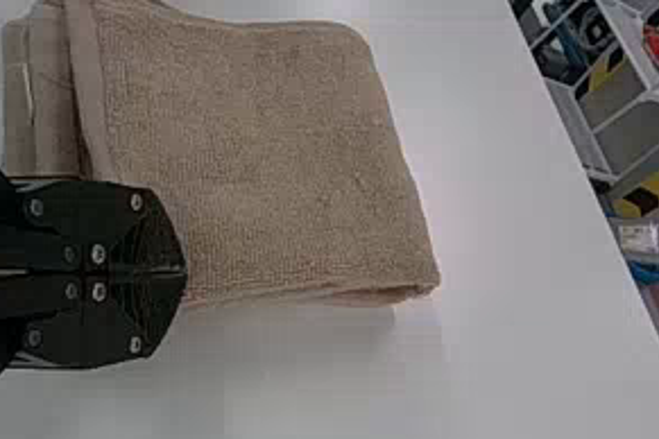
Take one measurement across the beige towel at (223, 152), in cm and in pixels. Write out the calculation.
Real size ≈ 18.9 cm
Opposite edges: (7, 152), (401, 152)
Size in pixels = 401 − 7 = 394 px
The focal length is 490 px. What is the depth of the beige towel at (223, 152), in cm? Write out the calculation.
Distance from the camera = focal length × real size ÷ size in pixels = 490 × 18.9 ÷ 394 = 23.5 cm
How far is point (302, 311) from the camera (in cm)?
26.0
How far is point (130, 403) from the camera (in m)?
0.203
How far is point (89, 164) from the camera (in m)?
0.212
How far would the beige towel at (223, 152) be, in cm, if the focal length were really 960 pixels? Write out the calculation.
Distance from the camera = focal length × real size ÷ size in pixels = 960 × 18.9 ÷ 394 = 46.1 cm
